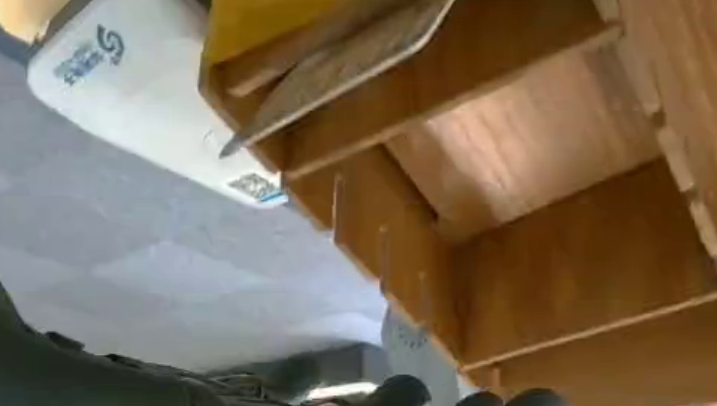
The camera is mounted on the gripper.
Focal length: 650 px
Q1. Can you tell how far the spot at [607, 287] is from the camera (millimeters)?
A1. 205

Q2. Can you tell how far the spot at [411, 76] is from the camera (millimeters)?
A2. 172

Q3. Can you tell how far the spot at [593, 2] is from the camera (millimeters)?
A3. 141

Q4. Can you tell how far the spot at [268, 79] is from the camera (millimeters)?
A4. 175

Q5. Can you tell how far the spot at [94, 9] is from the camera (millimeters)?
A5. 217

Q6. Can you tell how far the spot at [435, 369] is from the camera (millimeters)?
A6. 1261

